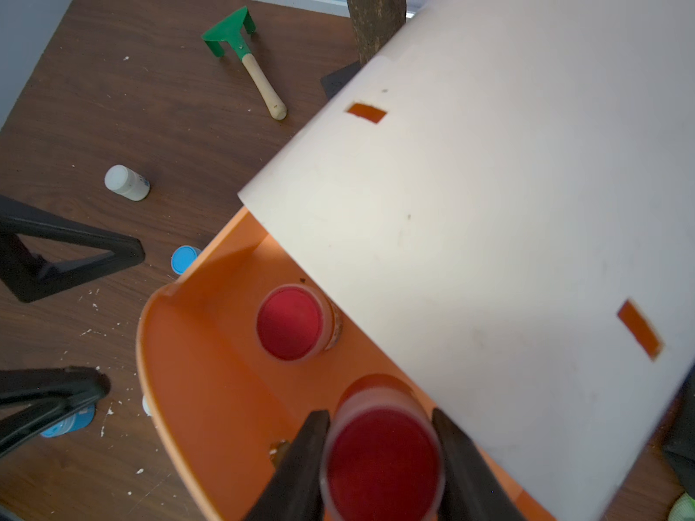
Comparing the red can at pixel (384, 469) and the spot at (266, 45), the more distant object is the spot at (266, 45).
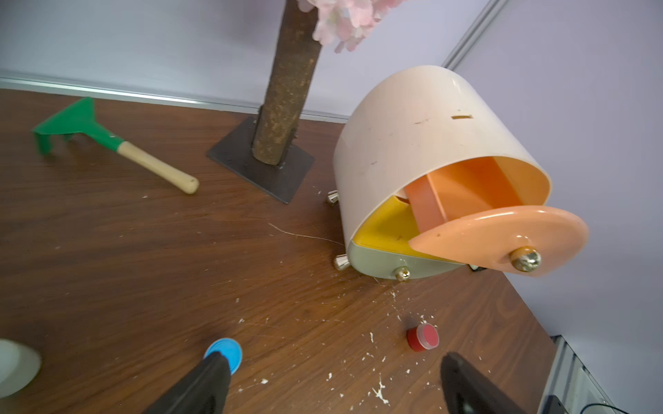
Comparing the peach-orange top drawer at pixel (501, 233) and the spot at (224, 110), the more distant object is the spot at (224, 110).
